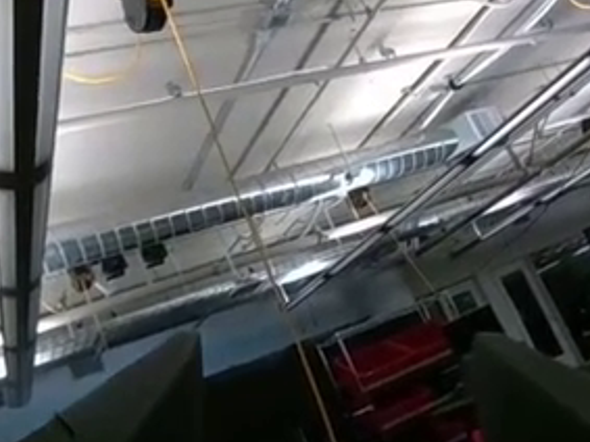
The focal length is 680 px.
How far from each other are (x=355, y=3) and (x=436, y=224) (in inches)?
110.54

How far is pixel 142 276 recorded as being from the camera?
5095 mm

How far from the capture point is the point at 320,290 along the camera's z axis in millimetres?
5738

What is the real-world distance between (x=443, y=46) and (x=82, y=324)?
3.15 meters

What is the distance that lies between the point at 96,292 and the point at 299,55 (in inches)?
92.25

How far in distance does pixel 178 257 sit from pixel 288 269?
0.95m

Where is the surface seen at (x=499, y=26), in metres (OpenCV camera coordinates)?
(1.288, -1.230, 4.358)

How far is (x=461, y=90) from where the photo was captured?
16.215 feet

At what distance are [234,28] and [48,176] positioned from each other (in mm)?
1419

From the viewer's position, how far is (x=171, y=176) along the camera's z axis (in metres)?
4.33

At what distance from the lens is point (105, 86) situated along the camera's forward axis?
323.5 centimetres

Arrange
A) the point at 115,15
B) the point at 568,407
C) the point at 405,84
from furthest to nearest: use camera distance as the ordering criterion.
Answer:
the point at 405,84
the point at 115,15
the point at 568,407

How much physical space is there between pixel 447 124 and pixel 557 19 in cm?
114.5

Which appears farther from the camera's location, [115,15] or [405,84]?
[405,84]

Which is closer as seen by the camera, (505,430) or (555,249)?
(505,430)

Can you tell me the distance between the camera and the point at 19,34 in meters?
1.53

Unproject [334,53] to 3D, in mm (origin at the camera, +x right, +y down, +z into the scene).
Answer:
(220, -948, 3874)

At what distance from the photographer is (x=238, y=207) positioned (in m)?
4.62

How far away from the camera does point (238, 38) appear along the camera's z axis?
3.39 metres

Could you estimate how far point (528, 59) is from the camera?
16.132ft

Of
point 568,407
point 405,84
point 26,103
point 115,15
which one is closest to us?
point 568,407

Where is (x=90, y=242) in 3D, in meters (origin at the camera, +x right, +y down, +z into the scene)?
(-1.277, 0.138, 4.164)

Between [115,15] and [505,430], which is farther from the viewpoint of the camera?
[115,15]
